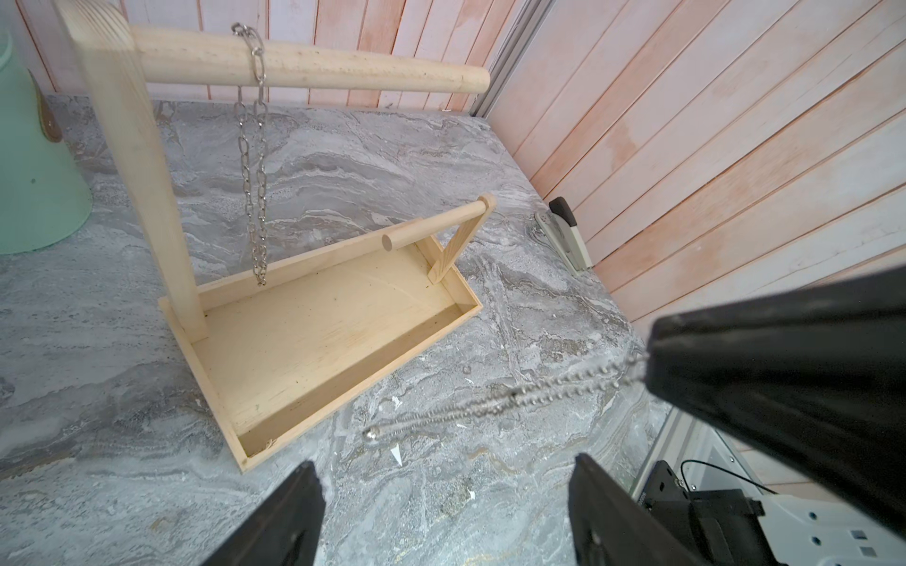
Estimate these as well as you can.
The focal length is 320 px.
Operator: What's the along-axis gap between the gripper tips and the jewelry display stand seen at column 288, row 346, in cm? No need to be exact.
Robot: 20 cm
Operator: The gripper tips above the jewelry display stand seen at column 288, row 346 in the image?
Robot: no
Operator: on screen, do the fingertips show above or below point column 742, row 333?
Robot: below
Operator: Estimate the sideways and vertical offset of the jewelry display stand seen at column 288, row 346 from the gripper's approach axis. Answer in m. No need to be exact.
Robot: left by 0.16 m; down by 0.10 m
